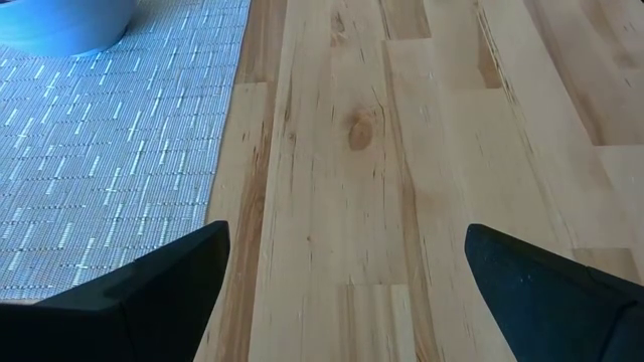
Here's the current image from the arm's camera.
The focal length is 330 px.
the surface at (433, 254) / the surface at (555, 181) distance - 3.9 inches
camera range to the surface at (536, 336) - 3.0 inches
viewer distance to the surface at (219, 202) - 9.0 inches
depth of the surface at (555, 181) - 8.4 inches
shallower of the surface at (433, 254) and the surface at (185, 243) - the surface at (185, 243)
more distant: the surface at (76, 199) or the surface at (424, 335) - the surface at (76, 199)
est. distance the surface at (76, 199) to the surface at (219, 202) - 4.4 inches
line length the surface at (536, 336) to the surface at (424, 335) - 4.3 inches
